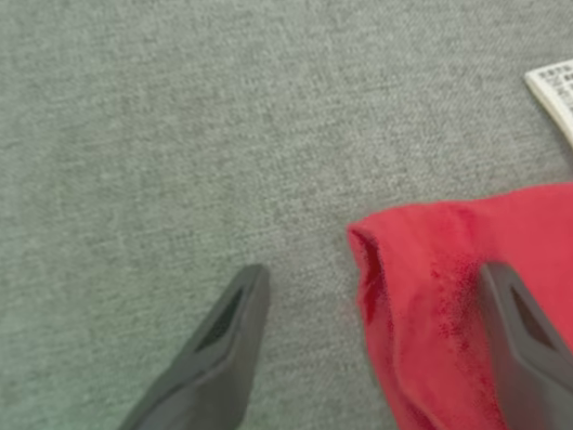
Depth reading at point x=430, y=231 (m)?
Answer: 0.100 metres
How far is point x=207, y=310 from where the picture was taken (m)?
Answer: 0.096 metres
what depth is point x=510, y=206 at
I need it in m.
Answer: 0.103 metres
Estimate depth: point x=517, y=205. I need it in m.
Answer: 0.103 metres
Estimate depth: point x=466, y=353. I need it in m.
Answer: 0.091 metres
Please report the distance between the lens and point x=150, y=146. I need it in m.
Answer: 0.109 metres
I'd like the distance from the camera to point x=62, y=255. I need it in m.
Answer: 0.100 metres
